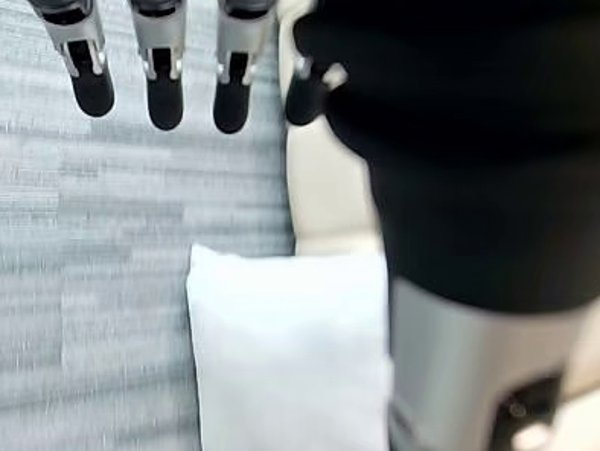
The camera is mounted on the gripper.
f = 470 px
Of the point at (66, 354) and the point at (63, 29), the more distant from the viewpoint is the point at (66, 354).
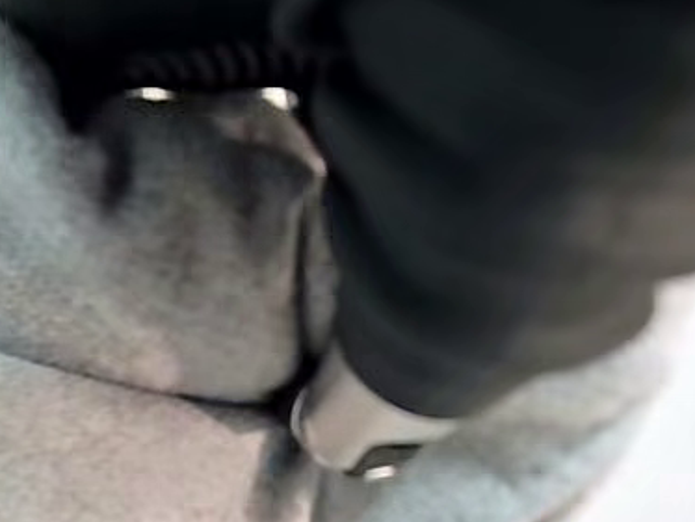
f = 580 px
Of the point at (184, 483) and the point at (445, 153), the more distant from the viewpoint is the point at (184, 483).
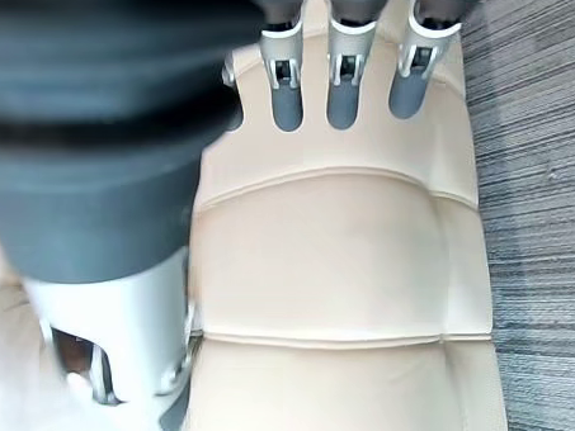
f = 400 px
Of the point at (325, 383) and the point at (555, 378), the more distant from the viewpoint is the point at (555, 378).
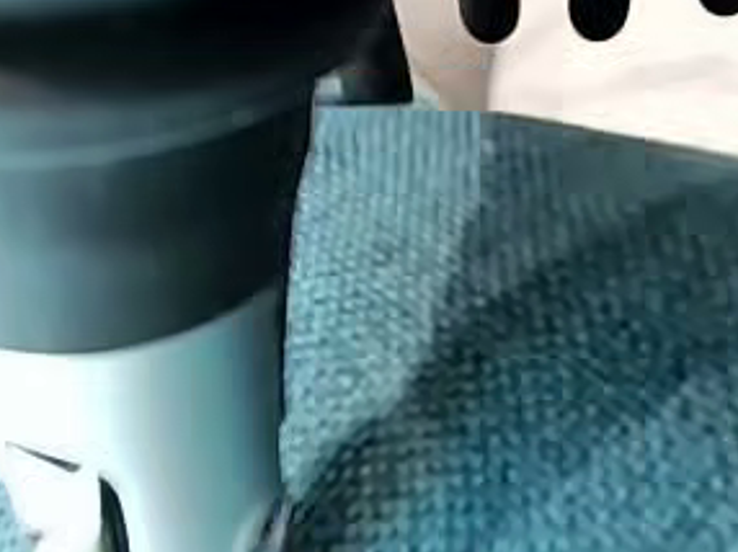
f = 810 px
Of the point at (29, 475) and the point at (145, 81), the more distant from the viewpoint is the point at (29, 475).
